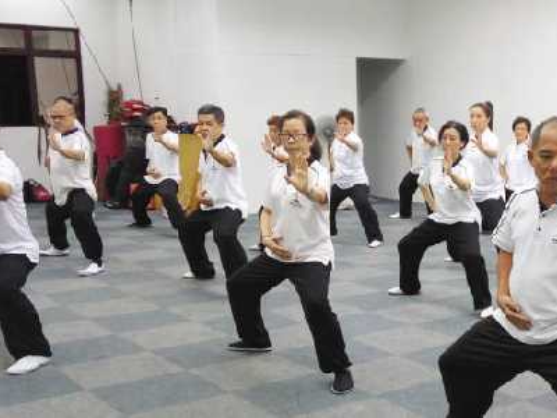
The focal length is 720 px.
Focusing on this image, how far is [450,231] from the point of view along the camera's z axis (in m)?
4.65

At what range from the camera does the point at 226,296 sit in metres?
5.19

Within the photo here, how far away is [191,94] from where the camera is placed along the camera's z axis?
9772 millimetres

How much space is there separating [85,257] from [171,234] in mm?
1650

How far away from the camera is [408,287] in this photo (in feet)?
16.7

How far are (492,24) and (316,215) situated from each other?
6.53 metres

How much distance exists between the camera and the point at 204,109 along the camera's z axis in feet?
17.1

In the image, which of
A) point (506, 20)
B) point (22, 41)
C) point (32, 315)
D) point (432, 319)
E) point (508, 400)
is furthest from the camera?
point (22, 41)

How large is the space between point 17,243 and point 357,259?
3371 millimetres

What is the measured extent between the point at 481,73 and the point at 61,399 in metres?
7.35

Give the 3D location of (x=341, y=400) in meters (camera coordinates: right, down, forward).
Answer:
(0.28, 0.85, 3.21)

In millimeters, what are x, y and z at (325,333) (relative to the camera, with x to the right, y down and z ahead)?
(214, 572, 3311)

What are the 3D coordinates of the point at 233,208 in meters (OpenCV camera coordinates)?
(-0.32, -0.01, 5.21)

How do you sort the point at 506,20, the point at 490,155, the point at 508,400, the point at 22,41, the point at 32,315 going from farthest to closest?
1. the point at 22,41
2. the point at 506,20
3. the point at 490,155
4. the point at 32,315
5. the point at 508,400

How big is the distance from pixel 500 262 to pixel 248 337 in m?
1.86

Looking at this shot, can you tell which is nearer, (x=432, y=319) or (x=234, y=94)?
(x=432, y=319)

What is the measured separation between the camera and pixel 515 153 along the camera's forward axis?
7.39 metres

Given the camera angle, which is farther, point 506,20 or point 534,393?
point 506,20

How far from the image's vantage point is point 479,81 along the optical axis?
30.2 ft

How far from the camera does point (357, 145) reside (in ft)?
24.5

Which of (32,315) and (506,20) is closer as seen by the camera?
(32,315)

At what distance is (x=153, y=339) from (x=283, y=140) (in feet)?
5.08

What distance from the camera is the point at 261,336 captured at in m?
3.91
